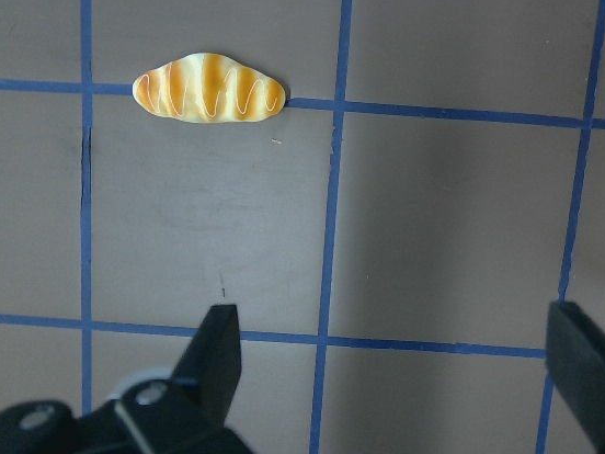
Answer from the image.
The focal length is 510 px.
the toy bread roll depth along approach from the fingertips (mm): 262
